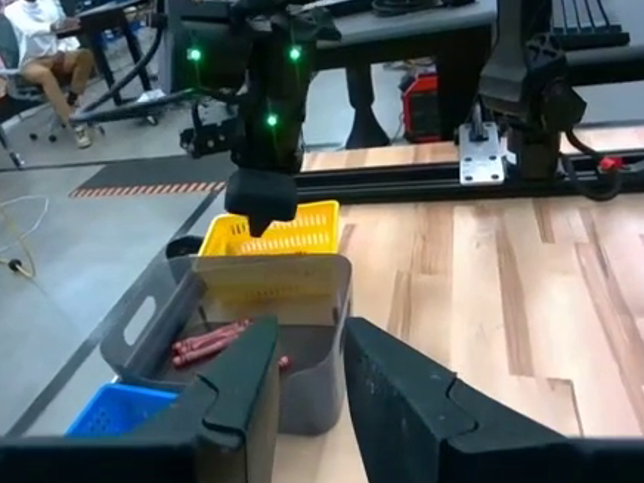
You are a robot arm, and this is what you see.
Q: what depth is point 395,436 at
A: Around 7.3 centimetres.
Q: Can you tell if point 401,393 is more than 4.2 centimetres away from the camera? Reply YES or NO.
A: YES
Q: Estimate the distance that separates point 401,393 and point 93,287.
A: I get 235.6 centimetres.
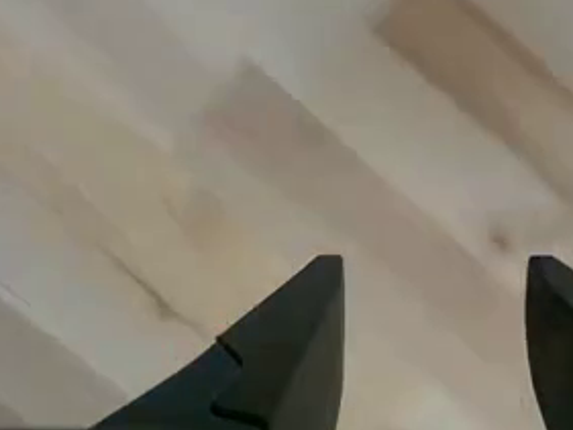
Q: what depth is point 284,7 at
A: Around 18.6 centimetres.
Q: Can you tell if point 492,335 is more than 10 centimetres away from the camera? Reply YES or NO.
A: YES
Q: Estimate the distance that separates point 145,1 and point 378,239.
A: I get 9.9 centimetres.
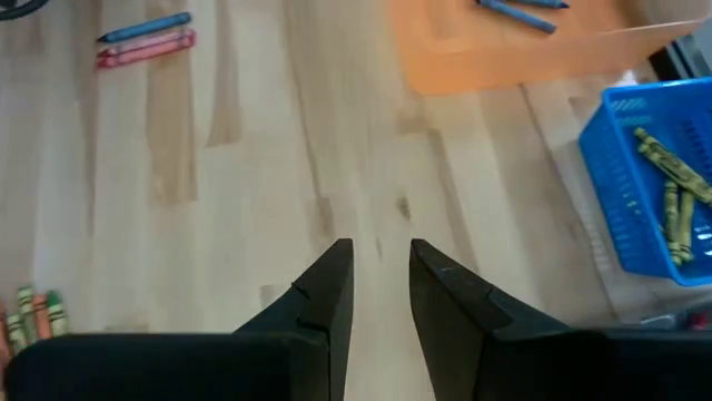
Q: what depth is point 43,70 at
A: Around 34.1 centimetres.
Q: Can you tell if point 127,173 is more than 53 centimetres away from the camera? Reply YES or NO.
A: NO
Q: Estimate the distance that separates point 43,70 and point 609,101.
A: I get 49.8 centimetres.
